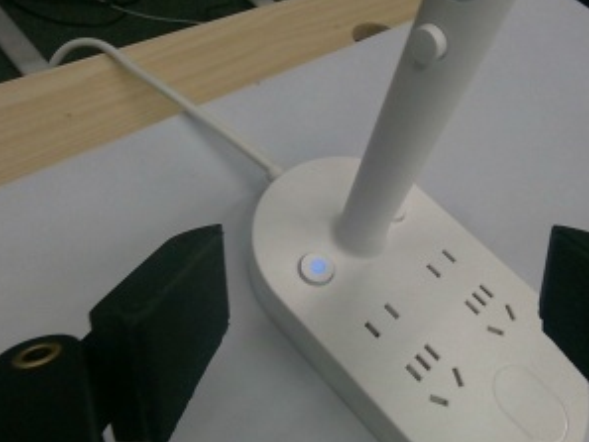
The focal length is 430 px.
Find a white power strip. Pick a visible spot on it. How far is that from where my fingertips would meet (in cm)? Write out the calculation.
Where the fingertips would meet: pixel (381, 250), depth ≈ 11.4 cm
White power strip: pixel (417, 333), depth ≈ 18.6 cm
Ahead = object depth - fingertip depth = 18.6 - 11.4 = 7.2 cm
Right of the fingertips ≈ 2.2 cm
Down from the fingertips ≈ 4.1 cm
Distance = √(ahead² + right² + down²) = √(7.2² + 2.2² + 4.1²) = 8.6 cm
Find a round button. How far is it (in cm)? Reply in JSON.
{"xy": [318, 268], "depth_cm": 19.1}
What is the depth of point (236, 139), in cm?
24.4
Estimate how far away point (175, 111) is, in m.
0.29
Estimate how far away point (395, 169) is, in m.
0.15
